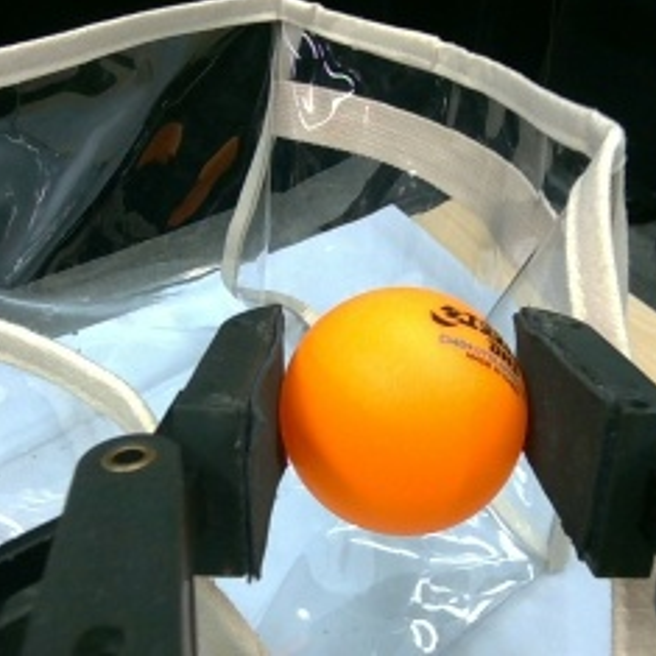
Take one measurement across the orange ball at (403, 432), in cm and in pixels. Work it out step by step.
Physical span ≈ 3.7 cm
Endpoints: (403, 288), (403, 534)
Span in pixels = 534 − 288 = 246 px
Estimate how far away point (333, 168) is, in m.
0.303
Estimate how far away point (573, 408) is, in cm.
7.8
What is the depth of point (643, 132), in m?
1.377
